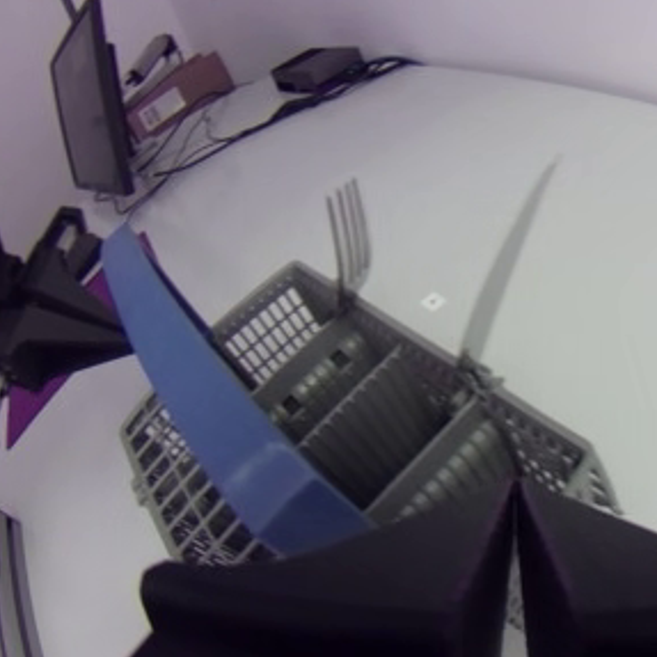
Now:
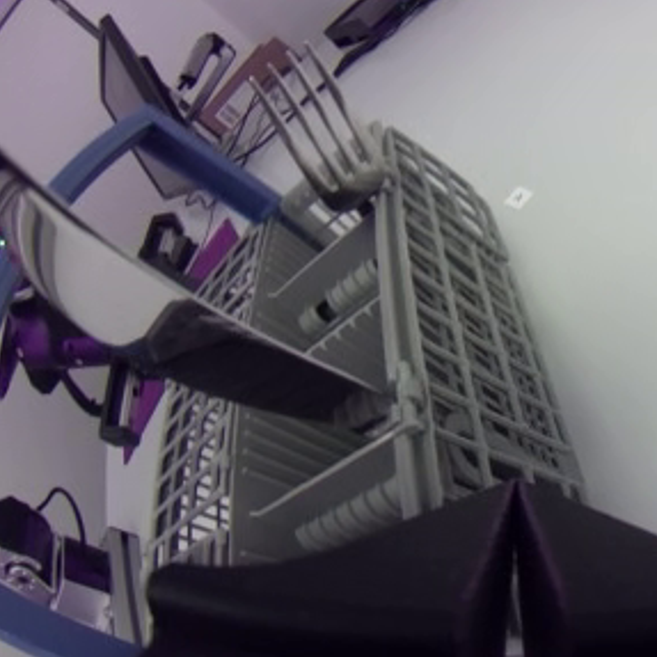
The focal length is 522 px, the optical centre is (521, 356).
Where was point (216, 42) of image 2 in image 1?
[169, 45]
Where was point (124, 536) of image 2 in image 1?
[9, 521]
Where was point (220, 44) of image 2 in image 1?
[172, 48]
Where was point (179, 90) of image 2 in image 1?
[126, 85]
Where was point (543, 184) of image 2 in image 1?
[457, 293]
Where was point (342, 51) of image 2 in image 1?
[283, 97]
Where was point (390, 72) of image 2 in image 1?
[332, 135]
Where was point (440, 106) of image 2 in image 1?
[373, 192]
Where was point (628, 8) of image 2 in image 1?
[554, 148]
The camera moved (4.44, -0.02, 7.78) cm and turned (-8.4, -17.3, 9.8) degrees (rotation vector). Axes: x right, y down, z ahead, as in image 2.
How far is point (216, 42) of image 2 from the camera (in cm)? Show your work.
In image 1: (169, 45)
Lens distortion: too large to triangulate
Depth by eye ≈ 101.4 cm
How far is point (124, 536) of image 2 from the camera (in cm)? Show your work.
In image 1: (9, 521)
Lens distortion: too large to triangulate
Depth by eye ≈ 42.6 cm
